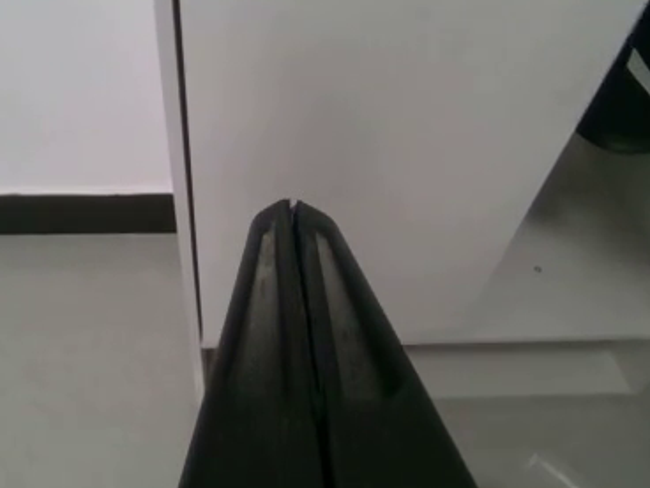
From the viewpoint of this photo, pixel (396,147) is 303mm away.
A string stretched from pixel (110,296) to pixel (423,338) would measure 315mm.
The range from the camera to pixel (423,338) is 461mm.
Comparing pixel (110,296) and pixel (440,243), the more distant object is pixel (110,296).
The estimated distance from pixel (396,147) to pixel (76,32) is 308mm.
